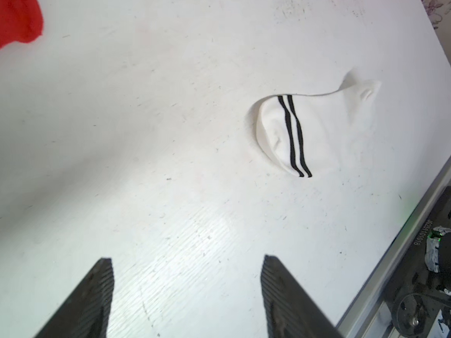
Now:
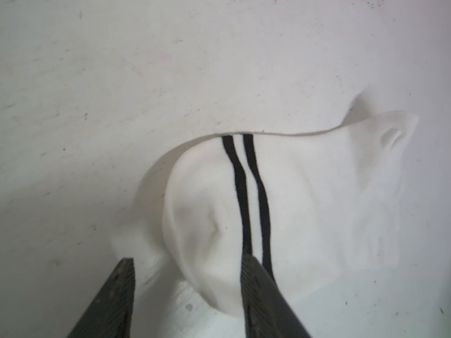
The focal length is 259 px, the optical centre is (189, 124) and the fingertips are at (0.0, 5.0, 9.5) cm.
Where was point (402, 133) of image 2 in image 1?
[372, 91]
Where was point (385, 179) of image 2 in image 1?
[363, 119]
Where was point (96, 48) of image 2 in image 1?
[219, 55]
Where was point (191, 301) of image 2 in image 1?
[269, 172]
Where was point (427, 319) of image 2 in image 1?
[390, 199]
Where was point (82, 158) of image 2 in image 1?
[220, 106]
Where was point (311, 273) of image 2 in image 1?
[324, 164]
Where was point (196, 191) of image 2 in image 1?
[269, 121]
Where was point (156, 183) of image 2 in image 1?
[250, 118]
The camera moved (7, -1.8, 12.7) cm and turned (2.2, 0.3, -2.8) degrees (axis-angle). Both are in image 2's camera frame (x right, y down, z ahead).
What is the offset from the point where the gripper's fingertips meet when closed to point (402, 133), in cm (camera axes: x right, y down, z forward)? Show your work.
Same point in image 1: (372, 91)
Lens distortion: small
With the camera's turn undone = (372, 91) rotated by (-2.2, -0.3, 2.8) degrees = (370, 110)
Shift in x = 370 − 402 = -32 px
Pixels from centre = 370 − 189 = 181 px
Depth = (focal length × move right − pixels from centre × move ahead) ÷ shift = (259 × 7 − 181 × 12.7) ÷ (-32) = (1813 − 2298.7) ÷ (-32) = -485.7 ÷ (-32) = 15.2 cm
Right of the camera = (x − centre x) × depth ÷ focal length = (402 − 189) × 15.2 ÷ 259 = 12.5 cm
Down from the camera = (y − centre y) × depth ÷ focal length = (133 − 124) × 15.2 ÷ 259 = 0.5 cm
Offset = (right, down, depth) − fingertips = (12.5, 0.5, 15.2) − (0.0, 5.0, 9.5) = (12.5, -4.5, 5.7) cm
Between the fingers? no
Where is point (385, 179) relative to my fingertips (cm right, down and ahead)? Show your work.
Same point in image 1: (363, 119)
Lens distortion: small, but non-square pixels can throw off triangulation
Depth by eye ≈ 16.9 cm
Right of the camera ≈ 12.8 cm
Down from the camera ≈ 3.3 cm
Offset = (right, down, depth) − fingertips = (12.8, 3.3, 16.9) − (0.0, 5.0, 9.5) = (12.8, -1.7, 7.4) cm
Between the fingers? no
